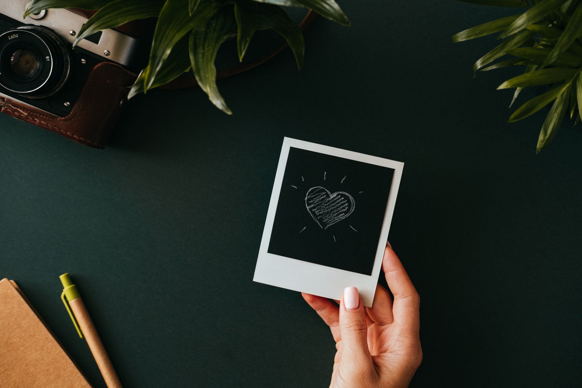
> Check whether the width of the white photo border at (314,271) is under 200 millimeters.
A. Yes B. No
A
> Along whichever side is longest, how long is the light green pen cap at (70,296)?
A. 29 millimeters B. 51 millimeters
B
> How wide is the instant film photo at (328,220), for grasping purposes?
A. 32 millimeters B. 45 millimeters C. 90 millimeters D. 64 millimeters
C
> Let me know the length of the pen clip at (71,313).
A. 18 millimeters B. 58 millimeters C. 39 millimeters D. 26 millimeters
C
